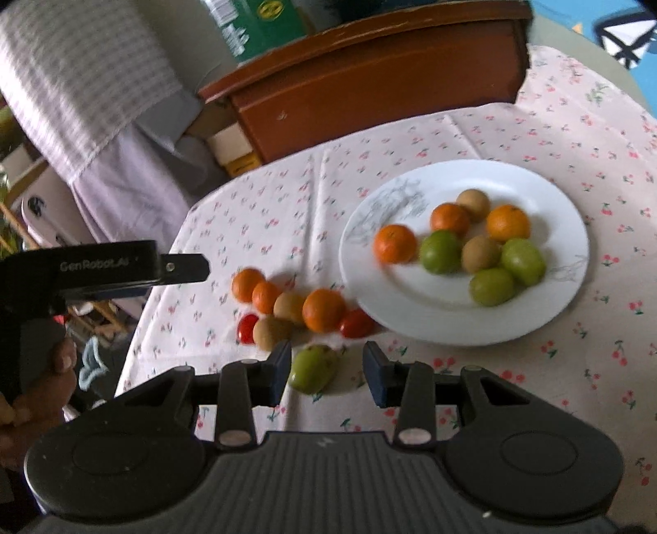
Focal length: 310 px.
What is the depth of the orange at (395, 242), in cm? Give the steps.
Actual size ≈ 2.9 cm
Endpoints: (395, 224), (395, 263)
Size in the image = 263 - 224 = 39 px
Distance from the camera = focal length × actual size / size in the image = 310 × 2.9 / 39 = 23.1 cm
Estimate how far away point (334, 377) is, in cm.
19.4
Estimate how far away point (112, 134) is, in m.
0.453
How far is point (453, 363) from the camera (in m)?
0.168
